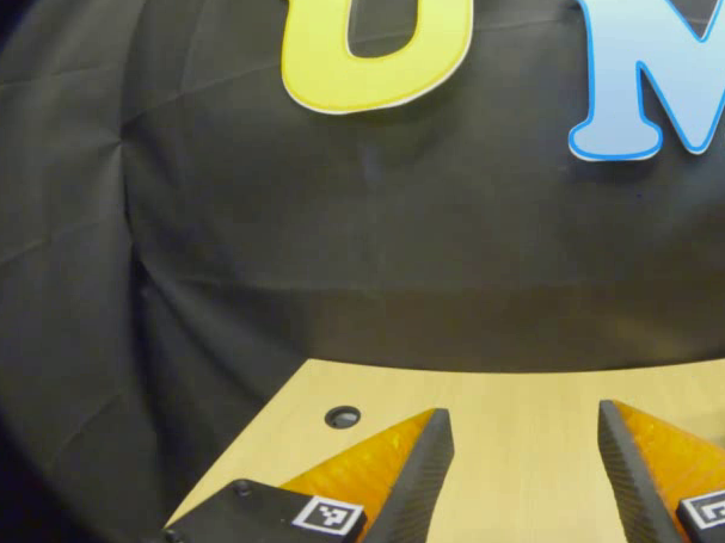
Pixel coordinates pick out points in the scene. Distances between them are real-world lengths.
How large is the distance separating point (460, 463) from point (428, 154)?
44.0 centimetres

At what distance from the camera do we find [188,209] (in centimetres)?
62.3

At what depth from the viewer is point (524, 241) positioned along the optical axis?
1.388 feet

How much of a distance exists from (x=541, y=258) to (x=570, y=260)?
0.118 feet

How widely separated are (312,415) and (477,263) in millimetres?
378

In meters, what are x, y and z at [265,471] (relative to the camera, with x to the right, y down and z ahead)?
(-0.171, 0.315, 0.474)

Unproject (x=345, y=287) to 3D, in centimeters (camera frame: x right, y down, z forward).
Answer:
(-2.5, 2.5, 55.7)

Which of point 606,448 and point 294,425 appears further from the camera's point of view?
point 294,425

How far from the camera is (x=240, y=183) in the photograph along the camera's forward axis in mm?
559

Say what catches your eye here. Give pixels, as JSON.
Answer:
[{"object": "pale wood desk", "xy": [520, 531]}]

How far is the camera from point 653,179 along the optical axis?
323mm

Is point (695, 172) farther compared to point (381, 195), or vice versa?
point (381, 195)

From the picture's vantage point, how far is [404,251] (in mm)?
494

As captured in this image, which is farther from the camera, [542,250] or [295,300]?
[295,300]

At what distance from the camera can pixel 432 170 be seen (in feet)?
1.434

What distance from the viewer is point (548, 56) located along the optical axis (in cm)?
32.0

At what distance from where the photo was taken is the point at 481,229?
0.440m

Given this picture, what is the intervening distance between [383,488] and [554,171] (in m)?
0.404
